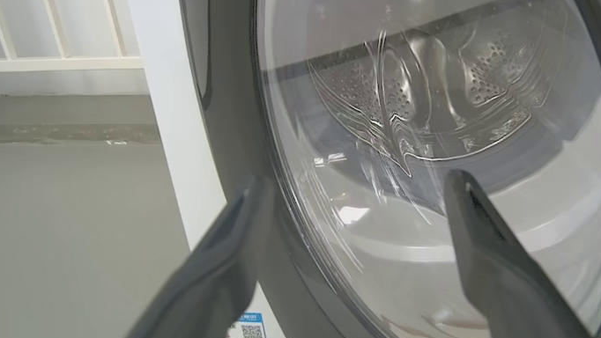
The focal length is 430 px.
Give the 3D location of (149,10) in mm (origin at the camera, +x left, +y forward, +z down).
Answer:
(137, 402, -145)

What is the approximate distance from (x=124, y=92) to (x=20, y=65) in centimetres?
31.1

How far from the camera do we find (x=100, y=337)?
749 millimetres

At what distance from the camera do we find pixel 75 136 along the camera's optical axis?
4.598 ft

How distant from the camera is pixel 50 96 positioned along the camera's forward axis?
5.128 feet

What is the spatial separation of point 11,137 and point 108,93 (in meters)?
0.295

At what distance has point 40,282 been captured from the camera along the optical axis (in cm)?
87.5

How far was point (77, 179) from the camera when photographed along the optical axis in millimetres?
1197

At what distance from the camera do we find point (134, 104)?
1461mm

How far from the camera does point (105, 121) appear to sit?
4.561 feet

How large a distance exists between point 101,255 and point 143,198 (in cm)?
19.0

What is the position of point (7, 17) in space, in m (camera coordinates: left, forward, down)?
(0.887, 1.388, -0.464)

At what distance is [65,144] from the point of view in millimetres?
1378

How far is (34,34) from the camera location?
140.8 cm

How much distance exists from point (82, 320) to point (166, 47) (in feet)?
1.816

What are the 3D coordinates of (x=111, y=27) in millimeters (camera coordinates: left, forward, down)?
(565, 1351, -426)

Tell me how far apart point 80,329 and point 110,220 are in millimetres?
294
